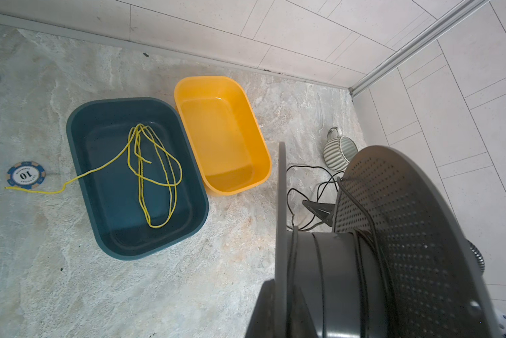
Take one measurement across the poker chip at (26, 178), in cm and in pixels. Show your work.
Actual size ≈ 3.9 cm
Opposite edges: (26, 161), (26, 189)
Size in the image = 189 - 161 = 28 px
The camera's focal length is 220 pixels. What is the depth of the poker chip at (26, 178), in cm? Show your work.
Distance from the camera = focal length · actual size / size in the image = 220 · 3.9 / 28 = 30.6 cm
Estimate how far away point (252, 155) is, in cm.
54.9
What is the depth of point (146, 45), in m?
0.528
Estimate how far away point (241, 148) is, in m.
0.550
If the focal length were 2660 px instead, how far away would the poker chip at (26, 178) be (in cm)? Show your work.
Distance from the camera = focal length · actual size / size in the image = 2660 · 3.9 / 28 = 370.5 cm
